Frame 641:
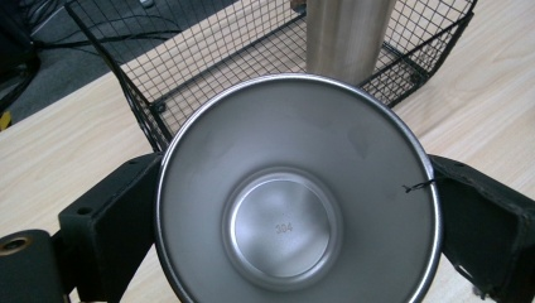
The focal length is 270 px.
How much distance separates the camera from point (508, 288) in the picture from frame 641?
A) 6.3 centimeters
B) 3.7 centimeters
A)
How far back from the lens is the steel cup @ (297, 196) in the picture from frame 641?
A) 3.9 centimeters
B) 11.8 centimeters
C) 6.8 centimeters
B)
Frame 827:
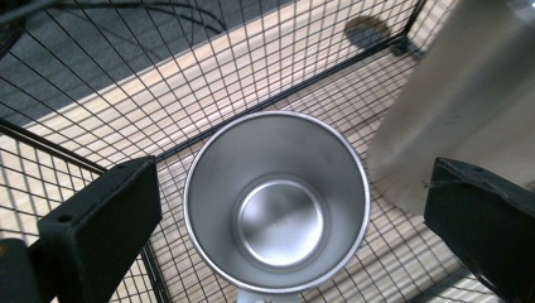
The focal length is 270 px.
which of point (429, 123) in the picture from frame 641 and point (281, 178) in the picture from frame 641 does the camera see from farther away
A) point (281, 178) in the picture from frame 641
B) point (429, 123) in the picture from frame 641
B)
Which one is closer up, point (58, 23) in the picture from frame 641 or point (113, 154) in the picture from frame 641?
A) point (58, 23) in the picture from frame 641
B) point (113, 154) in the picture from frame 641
B)
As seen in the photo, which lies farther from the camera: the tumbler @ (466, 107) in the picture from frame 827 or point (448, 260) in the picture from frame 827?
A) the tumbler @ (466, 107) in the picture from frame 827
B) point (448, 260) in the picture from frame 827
B)
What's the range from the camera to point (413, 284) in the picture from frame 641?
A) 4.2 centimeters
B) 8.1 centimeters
B)
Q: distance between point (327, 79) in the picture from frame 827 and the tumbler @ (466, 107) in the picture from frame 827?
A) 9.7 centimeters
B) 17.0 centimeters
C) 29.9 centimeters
B)
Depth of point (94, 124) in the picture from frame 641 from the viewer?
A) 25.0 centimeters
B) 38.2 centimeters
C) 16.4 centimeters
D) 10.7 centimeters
B)
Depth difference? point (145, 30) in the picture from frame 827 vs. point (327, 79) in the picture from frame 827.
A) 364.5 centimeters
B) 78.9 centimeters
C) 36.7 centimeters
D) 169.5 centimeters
B)
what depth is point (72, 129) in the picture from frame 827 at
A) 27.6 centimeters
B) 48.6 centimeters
A)
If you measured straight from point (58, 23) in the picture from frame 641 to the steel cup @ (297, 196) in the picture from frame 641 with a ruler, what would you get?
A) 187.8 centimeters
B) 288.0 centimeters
A)
